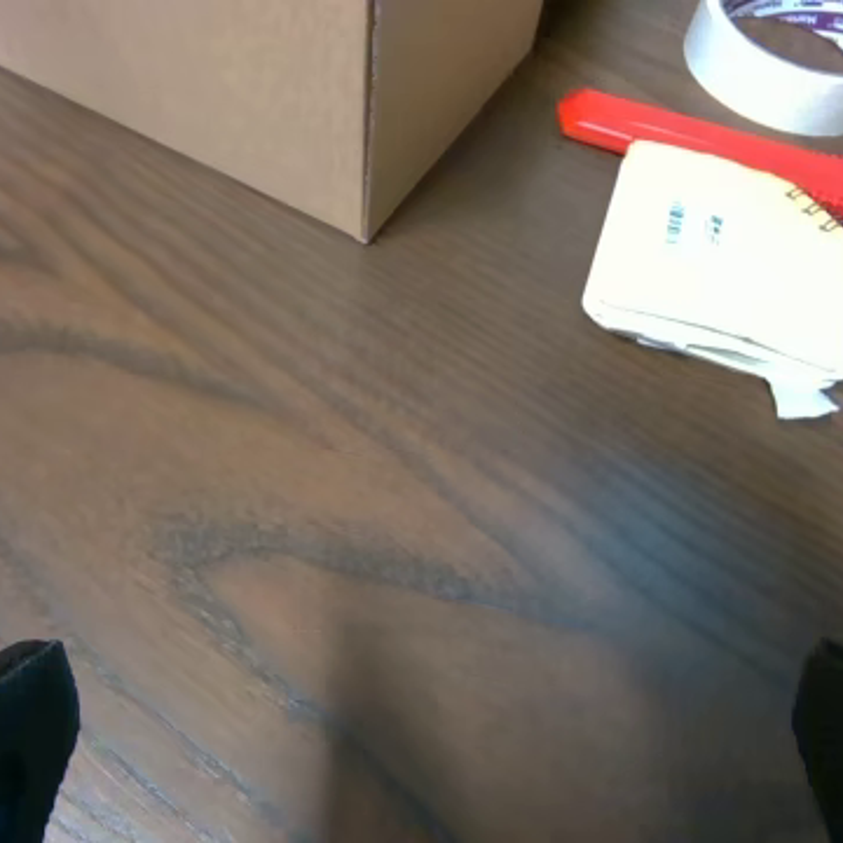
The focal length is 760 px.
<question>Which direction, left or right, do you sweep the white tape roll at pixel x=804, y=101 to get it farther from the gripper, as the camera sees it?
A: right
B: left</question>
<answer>A: right</answer>
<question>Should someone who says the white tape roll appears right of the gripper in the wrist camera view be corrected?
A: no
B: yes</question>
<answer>A: no</answer>
